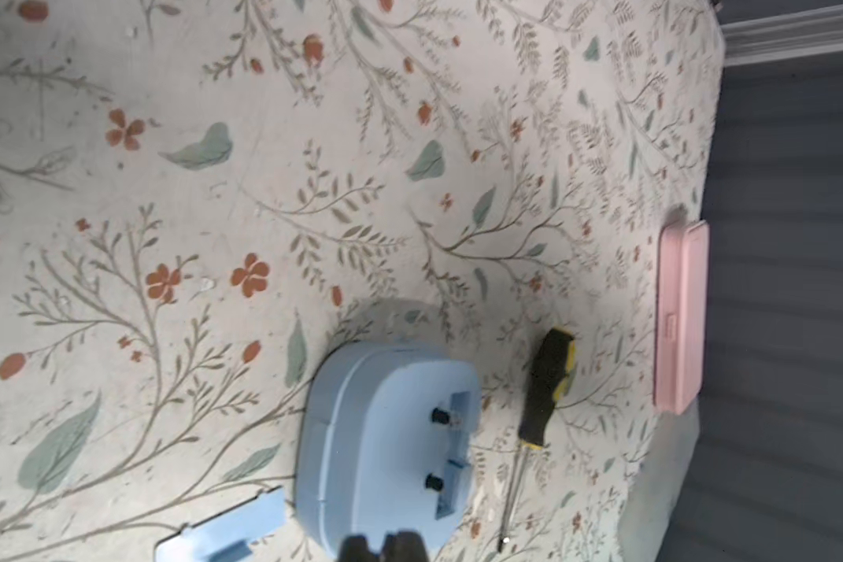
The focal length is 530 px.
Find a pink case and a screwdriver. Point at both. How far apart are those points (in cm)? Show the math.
Pink case: at (686, 236), depth ≈ 55.9 cm
Screwdriver: at (550, 374), depth ≈ 37.4 cm
Gap across the image ≈ 22.9 cm
Depth gap = 55.9 - 37.4 = 18.5 cm
Straight-line distance = √(gap across the image² + depth gap²) = √(22.9² + 18.5²) = 29.4 cm
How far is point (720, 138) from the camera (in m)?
0.730
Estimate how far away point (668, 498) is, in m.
0.592
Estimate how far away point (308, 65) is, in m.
0.222
